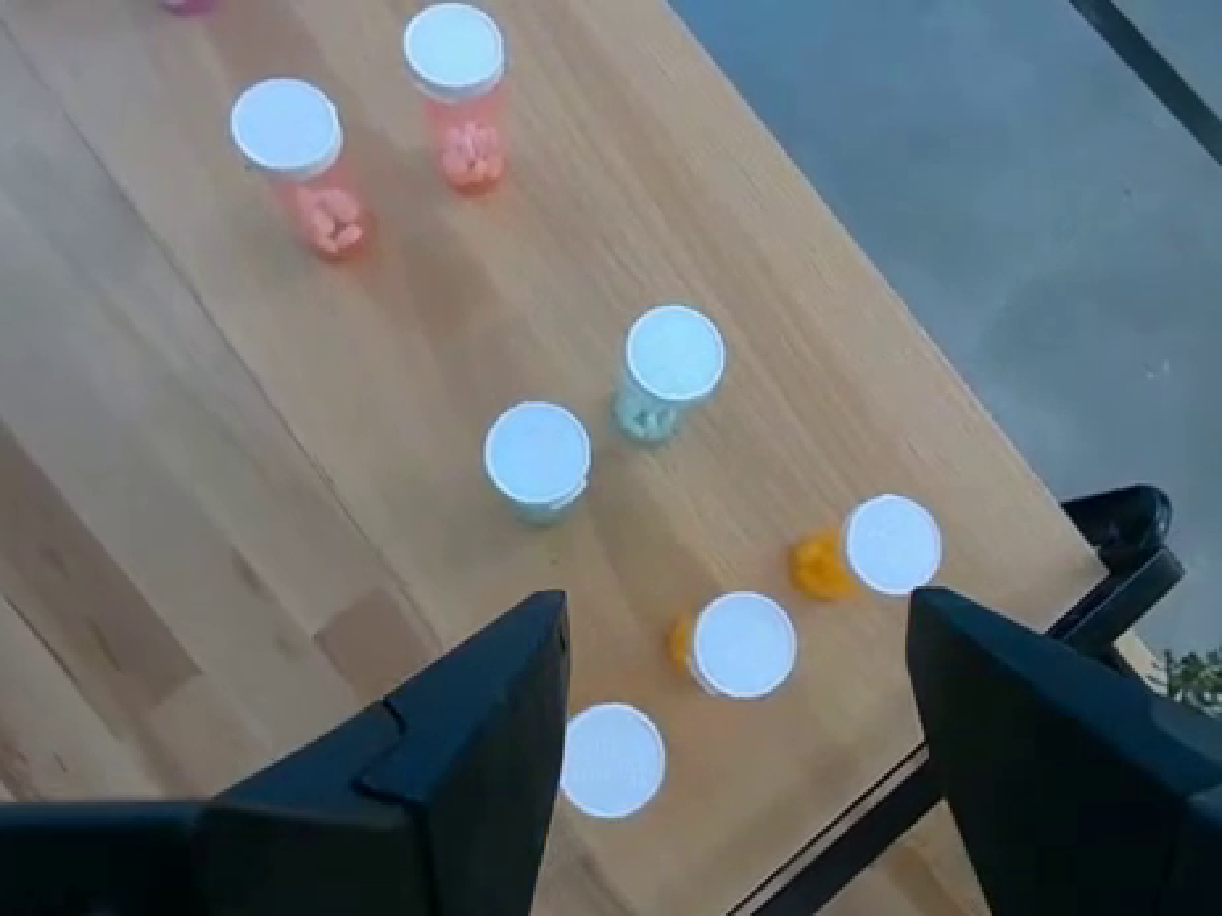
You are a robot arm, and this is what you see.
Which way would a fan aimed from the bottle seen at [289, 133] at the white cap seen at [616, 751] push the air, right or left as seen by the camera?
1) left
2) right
2
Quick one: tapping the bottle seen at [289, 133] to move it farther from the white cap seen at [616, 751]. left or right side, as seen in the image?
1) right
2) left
1
